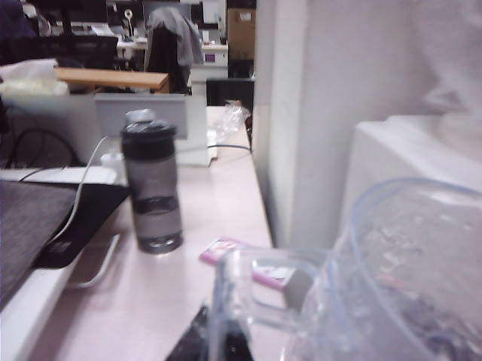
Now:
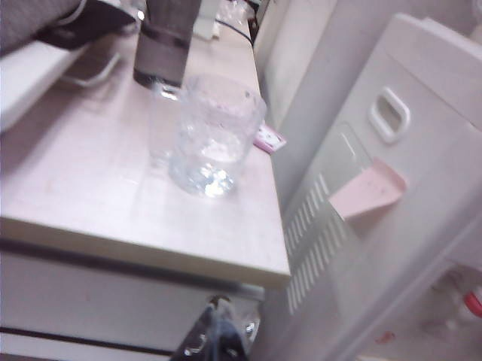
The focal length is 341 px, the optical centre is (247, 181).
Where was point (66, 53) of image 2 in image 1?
[62, 271]
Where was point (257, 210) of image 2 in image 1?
out of view
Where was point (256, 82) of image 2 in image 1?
[258, 198]
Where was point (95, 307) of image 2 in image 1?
out of view
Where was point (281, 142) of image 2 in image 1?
[290, 270]
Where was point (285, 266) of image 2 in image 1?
out of view
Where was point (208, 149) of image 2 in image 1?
hidden
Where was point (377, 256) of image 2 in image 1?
out of view
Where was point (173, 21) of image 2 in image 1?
[156, 194]
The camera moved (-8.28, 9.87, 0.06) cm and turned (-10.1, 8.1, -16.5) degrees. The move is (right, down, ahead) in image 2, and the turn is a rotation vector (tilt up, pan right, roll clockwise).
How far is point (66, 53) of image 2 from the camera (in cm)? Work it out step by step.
Match in image 1: (62, 271)
Lens distortion: small
Corrected for the turn = (62, 271) rotated by (10.1, -8.1, 16.5) degrees = (-13, 148)
Disparity in y = 148 − 53 = 95 px
Pixels from centre = 148 − 181 = -33 px
Depth = (focal length × move down − pixels from centre × move ahead) ÷ disparity = (341 × 9.87 − (-33) × 0.06) ÷ 95 = (3365.67 − (-1.98)) ÷ 95 = 3367.65 ÷ 95 = 35.4 cm
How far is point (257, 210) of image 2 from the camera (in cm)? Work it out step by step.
Match in image 1: out of view, so can't triangulate
Depth ≈ 35.7 cm
